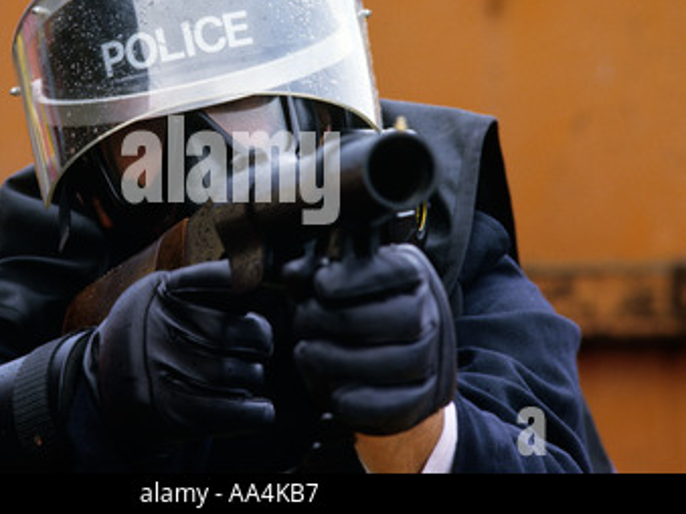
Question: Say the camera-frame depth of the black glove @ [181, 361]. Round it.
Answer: The depth is 1.5 meters.

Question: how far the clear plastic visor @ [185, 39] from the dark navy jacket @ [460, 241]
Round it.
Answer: Roughly 0.3 meters.

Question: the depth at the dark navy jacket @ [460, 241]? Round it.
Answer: I'd estimate 1.7 meters.

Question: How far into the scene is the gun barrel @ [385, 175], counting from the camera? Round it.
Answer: Close to 1.3 meters.

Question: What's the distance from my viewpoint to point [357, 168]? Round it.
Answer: Its depth is about 1.3 meters.

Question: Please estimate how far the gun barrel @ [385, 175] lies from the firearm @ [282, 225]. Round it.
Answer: Around 0.1 meters.

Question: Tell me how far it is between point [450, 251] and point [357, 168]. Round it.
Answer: Somewhere around 0.4 meters.

